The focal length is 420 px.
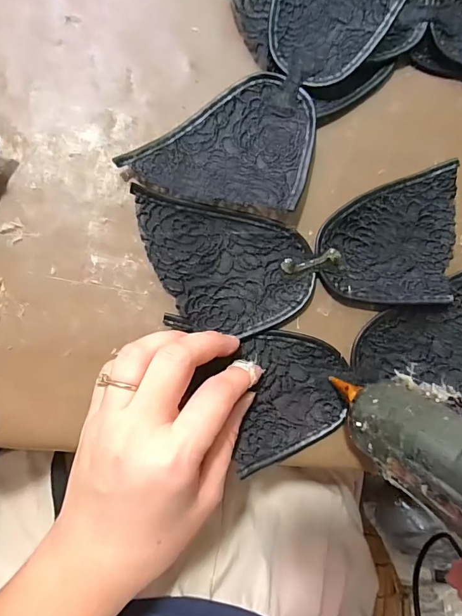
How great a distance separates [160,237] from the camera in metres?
0.251

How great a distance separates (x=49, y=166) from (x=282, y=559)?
362 mm

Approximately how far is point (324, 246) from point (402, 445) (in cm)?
12.7

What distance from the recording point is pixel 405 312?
0.275 m

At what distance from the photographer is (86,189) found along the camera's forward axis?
0.841ft

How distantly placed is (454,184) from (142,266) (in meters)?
0.214

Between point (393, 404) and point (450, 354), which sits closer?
point (393, 404)

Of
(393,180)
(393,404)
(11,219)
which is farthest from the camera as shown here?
(393,180)

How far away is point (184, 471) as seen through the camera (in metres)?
0.194

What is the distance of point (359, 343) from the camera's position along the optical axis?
0.882 ft

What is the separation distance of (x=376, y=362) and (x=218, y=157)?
0.542 ft

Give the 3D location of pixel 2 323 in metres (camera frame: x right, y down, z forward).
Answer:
(-0.131, 0.009, 0.247)

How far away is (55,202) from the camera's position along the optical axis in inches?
10.04

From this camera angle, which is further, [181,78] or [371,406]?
[181,78]

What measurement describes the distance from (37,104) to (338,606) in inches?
18.01

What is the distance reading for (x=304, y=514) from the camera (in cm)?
38.4

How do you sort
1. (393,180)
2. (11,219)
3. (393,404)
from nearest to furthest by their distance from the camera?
1. (393,404)
2. (11,219)
3. (393,180)

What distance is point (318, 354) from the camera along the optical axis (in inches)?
10.48

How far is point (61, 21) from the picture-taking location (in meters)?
0.258

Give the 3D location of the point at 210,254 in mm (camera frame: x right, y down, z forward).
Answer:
(-13, -33, 262)

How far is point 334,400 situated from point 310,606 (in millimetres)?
211

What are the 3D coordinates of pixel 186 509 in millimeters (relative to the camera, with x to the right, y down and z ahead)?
(-21, 98, 206)

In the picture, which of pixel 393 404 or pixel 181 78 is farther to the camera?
pixel 181 78
